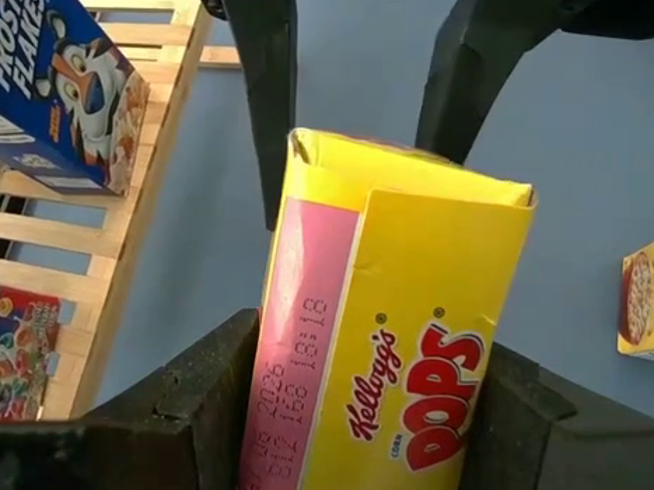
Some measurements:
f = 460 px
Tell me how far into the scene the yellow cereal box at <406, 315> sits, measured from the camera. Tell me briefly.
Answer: Close to 7 cm.
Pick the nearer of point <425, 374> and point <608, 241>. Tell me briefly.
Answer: Point <425, 374>, it seems.
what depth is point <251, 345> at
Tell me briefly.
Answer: Close to 9 cm.
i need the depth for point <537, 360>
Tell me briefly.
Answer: 35 cm or so.
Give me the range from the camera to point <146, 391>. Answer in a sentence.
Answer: That's 6 cm.
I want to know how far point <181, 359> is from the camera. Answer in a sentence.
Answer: Its depth is about 8 cm.
